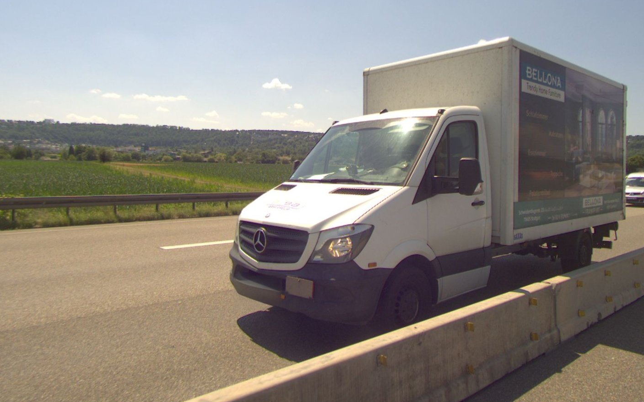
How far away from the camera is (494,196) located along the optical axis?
16.8ft

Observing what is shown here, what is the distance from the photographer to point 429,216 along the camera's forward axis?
430cm

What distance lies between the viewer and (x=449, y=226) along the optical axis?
4505 millimetres

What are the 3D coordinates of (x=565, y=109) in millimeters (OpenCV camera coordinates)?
(3160, -1145, 5926)

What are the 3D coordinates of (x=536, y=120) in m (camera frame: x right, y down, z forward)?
(2.53, -0.93, 5.40)

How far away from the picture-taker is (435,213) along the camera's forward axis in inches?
172

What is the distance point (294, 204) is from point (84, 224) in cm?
980

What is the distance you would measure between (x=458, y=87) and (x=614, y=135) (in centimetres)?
329

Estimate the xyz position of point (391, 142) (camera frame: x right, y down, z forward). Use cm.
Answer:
(96, -78, 630)

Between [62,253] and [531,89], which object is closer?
[531,89]

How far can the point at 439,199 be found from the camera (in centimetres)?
443

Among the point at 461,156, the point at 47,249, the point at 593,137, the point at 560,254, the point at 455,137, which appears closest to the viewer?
the point at 455,137

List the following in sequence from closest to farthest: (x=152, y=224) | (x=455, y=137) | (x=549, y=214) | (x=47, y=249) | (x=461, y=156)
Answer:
(x=455, y=137), (x=461, y=156), (x=549, y=214), (x=47, y=249), (x=152, y=224)

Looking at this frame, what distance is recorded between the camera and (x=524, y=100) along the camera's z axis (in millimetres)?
5184

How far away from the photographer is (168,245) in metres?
9.27

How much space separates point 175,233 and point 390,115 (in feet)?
24.0

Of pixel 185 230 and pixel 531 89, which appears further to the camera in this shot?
pixel 185 230

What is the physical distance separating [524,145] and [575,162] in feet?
5.00

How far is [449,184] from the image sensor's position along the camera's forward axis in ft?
14.7

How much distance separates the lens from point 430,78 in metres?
6.12

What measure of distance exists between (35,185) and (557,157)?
155ft

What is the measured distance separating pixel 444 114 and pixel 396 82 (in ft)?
6.07
